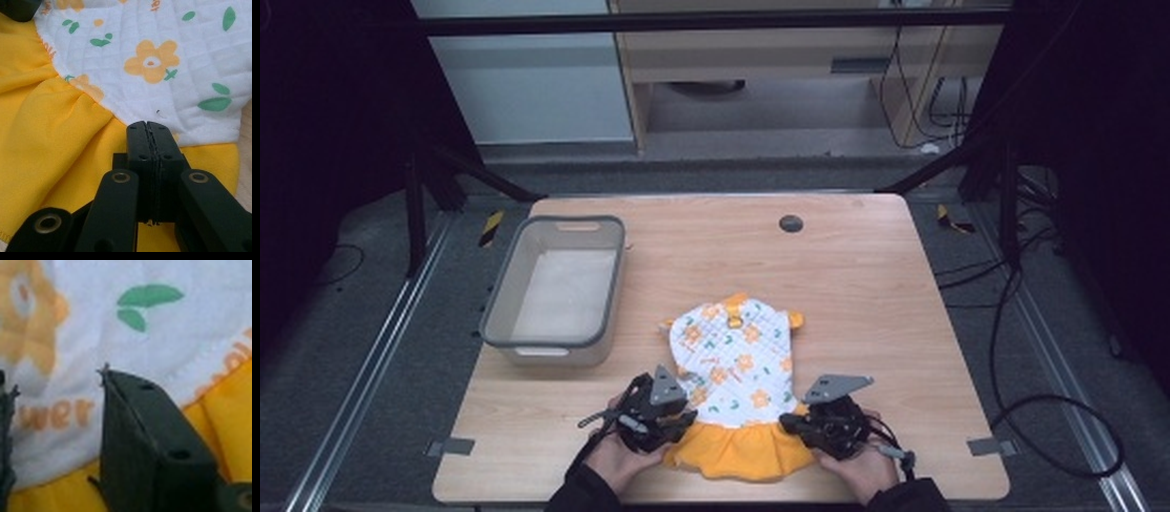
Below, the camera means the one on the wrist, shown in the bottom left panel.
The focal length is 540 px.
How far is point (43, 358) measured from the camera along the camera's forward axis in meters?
0.114

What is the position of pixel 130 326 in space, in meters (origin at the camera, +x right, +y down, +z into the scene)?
(0.000, -0.013, 0.122)

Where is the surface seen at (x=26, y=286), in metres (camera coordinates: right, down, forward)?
(-0.021, -0.021, 0.113)

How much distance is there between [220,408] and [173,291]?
2.8cm

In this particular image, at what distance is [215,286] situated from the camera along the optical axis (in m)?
0.129

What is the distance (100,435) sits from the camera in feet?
0.328

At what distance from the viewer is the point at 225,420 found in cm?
11.8

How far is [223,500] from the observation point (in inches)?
2.89

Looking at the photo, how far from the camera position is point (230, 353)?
0.125 m

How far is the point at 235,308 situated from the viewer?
5.04 inches

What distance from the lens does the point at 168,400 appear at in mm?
89

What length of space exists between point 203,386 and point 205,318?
1.6cm

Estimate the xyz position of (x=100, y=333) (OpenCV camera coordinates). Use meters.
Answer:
(-0.006, -0.011, 0.120)

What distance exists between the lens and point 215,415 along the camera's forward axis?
11.9cm
